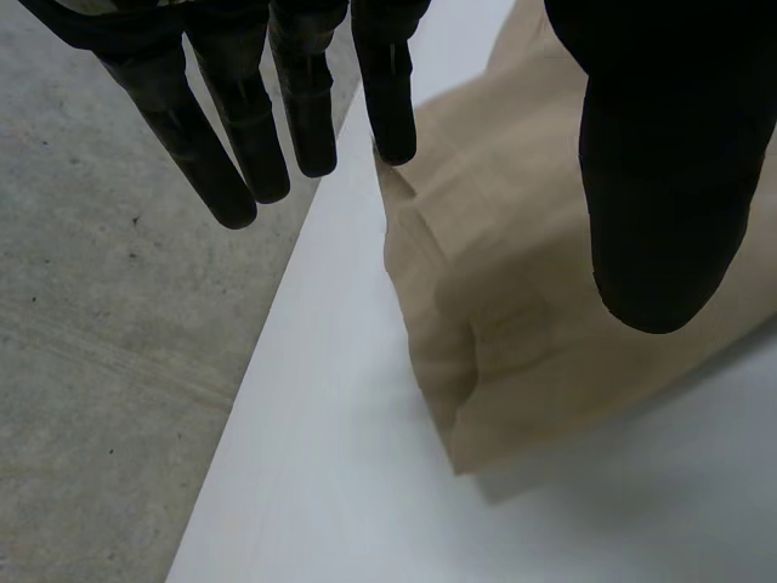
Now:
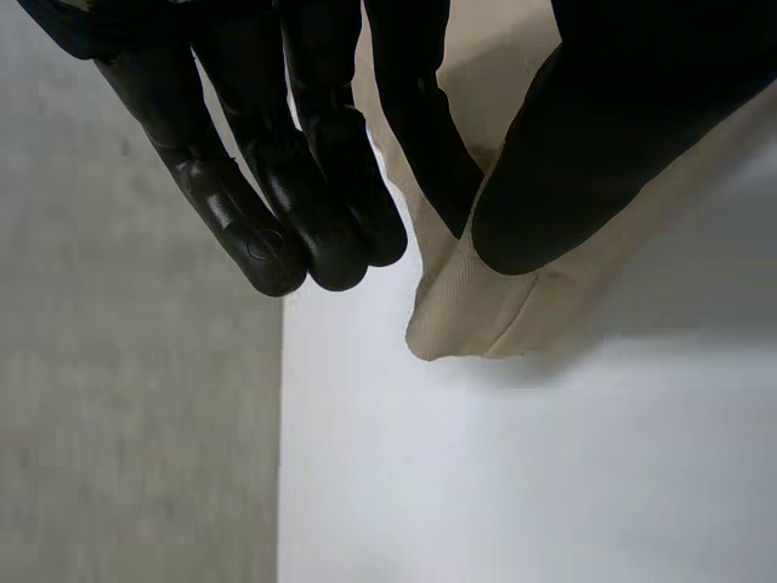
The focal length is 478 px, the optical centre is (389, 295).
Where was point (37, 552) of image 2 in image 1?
out of view
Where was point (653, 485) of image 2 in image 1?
out of view
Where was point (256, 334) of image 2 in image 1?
[190, 436]
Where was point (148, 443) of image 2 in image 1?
[21, 531]
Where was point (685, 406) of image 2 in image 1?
out of view
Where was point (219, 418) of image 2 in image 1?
[114, 519]
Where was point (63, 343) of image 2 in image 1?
out of view
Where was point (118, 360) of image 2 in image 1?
[34, 424]
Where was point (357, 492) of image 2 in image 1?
out of view
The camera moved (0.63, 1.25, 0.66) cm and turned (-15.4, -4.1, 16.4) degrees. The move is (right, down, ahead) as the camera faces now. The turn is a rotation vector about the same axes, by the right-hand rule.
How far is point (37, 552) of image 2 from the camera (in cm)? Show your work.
Same point in image 1: out of view, so can't triangulate
Estimated depth: about 36.0 cm
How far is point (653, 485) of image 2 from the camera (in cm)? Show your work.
Same point in image 1: out of view, so can't triangulate
Estimated depth: about 13.7 cm
